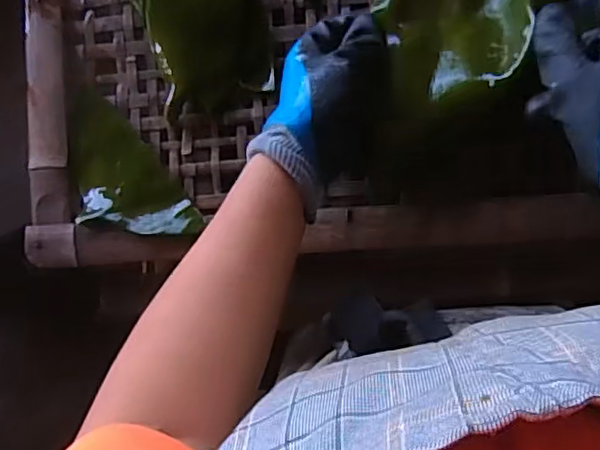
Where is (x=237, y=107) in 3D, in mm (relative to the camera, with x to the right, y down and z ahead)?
(-52, -100, 506)

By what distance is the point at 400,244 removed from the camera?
49.1cm

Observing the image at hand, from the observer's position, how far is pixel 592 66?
13.70 inches

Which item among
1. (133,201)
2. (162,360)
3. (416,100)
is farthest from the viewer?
(133,201)

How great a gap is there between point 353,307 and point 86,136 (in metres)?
0.292

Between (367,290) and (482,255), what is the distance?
4.01 inches

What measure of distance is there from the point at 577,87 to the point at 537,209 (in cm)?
13.9

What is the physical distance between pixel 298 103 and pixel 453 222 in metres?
0.169

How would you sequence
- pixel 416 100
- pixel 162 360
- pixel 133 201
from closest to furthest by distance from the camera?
pixel 162 360, pixel 416 100, pixel 133 201

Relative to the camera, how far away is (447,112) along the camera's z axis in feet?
1.494

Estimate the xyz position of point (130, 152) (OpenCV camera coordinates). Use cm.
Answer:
(-14.7, -6.4, 52.5)

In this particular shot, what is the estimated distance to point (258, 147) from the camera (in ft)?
1.302

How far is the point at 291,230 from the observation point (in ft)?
1.296

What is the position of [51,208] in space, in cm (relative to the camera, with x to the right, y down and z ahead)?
(-21.8, -1.5, 53.7)

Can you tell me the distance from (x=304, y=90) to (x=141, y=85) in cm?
18.5

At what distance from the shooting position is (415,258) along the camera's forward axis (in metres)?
0.519

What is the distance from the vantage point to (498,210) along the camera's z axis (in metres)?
0.479

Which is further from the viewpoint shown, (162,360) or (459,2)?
(459,2)

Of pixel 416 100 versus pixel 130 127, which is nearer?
pixel 416 100

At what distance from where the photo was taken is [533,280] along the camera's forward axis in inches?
19.33

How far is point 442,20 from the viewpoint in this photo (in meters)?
0.461

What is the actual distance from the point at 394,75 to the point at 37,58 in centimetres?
31.9
